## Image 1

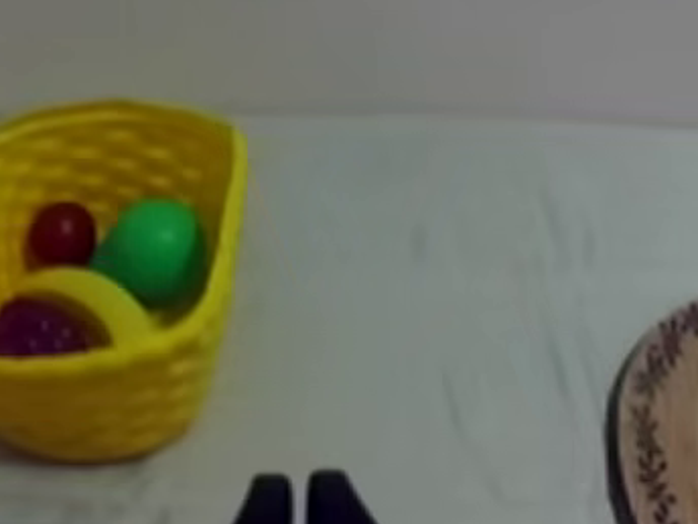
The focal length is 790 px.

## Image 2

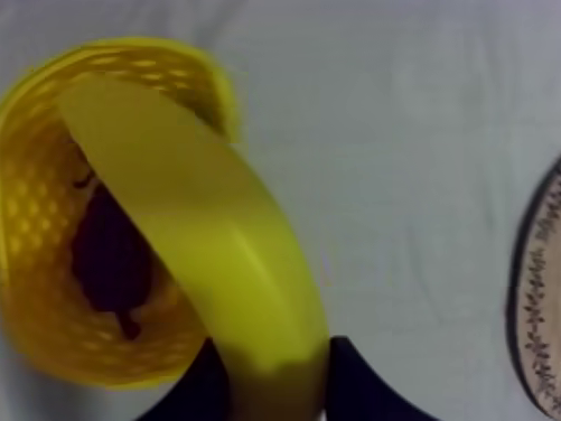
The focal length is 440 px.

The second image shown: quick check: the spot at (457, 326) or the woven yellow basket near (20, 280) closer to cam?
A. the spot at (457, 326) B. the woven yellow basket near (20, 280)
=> B
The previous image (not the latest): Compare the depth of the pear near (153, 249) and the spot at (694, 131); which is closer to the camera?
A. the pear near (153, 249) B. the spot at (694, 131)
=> A
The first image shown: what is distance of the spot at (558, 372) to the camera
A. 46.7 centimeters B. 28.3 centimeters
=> A
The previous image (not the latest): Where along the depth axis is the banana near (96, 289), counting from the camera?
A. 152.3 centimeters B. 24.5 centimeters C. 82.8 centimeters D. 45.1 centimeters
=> D
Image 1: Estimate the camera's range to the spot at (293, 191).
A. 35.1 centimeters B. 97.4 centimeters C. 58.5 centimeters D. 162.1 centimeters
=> C
